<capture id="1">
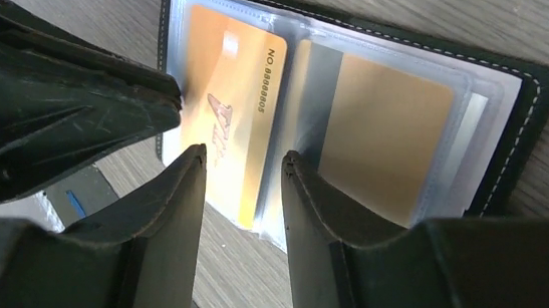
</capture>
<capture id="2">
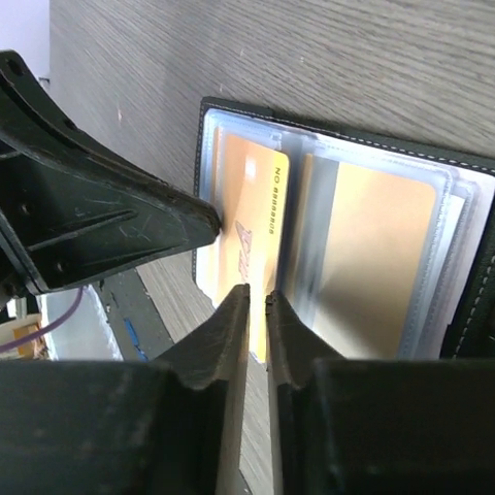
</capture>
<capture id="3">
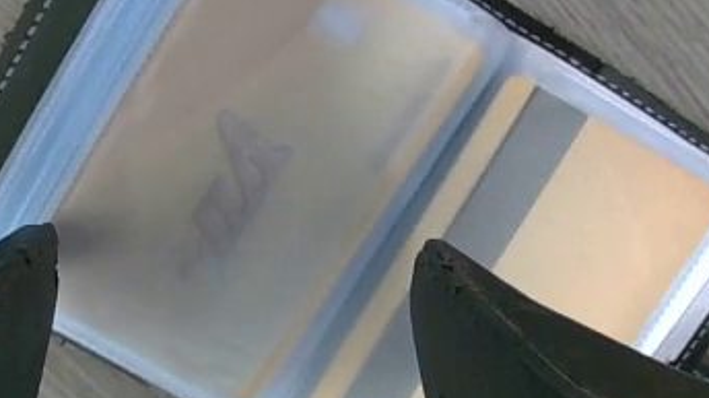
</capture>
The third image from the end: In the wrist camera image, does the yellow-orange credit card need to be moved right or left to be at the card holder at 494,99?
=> Right.
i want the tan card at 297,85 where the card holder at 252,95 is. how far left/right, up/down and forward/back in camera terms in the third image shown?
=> Left 0.9 cm, then down 0.2 cm, then back 0.0 cm.
